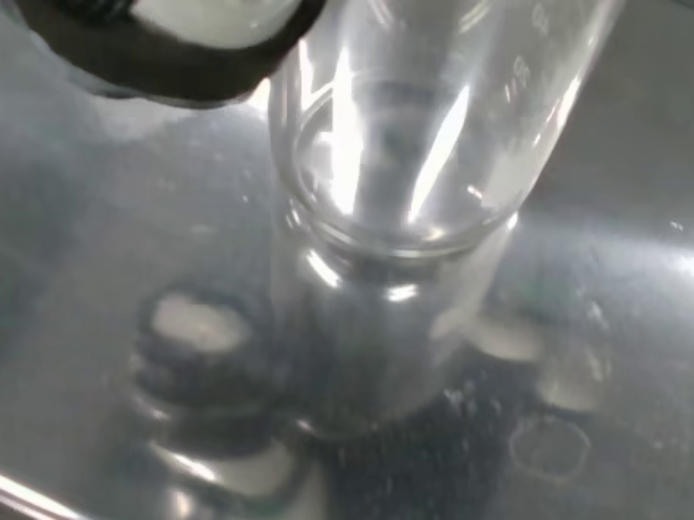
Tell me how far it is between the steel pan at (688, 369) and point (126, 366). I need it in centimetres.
9.7
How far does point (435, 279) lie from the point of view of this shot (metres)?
0.162
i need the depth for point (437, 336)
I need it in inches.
6.1
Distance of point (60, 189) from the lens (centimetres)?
16.5
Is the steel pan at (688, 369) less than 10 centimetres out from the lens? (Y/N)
N
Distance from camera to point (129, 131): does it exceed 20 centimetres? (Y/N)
N
